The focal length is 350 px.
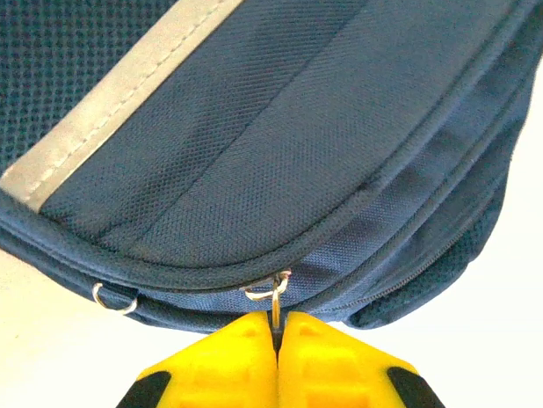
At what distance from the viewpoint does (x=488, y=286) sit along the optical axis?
9.59 inches

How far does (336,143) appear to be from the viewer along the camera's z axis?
4.67 inches

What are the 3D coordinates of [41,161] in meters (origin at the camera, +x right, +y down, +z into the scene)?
(-0.065, -0.012, 0.097)

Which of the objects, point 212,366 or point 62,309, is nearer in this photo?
point 212,366

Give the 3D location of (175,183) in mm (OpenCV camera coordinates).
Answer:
(-30, -6, 107)

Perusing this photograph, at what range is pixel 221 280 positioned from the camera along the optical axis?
0.102 metres

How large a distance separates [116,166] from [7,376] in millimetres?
173

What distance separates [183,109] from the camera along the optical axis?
107mm

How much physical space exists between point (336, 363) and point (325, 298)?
6.9cm

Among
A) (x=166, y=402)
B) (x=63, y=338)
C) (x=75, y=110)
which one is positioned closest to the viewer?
(x=166, y=402)

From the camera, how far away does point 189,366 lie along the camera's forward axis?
0.217 ft

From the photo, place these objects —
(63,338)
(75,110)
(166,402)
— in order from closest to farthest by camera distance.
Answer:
(166,402), (75,110), (63,338)

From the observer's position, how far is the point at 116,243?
101 millimetres

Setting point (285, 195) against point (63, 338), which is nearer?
point (285, 195)

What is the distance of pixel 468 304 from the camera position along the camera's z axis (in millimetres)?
240

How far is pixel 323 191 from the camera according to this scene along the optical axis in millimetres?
114

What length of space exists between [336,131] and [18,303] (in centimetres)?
19.9

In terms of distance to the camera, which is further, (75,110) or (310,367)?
(75,110)

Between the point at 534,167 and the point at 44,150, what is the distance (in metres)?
0.304

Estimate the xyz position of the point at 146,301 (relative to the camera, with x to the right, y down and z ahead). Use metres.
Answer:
(-0.044, 0.034, 0.122)

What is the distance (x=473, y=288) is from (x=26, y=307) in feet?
0.936

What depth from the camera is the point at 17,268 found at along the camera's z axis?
7.67 inches

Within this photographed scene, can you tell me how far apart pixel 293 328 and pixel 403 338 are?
18.3 cm
